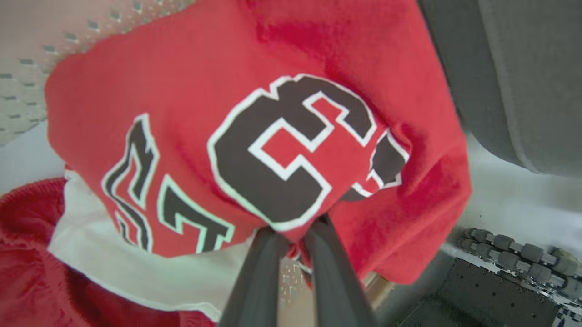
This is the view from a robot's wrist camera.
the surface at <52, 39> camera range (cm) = 11.3
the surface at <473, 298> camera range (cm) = 38.5
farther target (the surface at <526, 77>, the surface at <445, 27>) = surface at <445, 27>
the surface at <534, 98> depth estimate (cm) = 20.0
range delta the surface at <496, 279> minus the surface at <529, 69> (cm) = 19.1
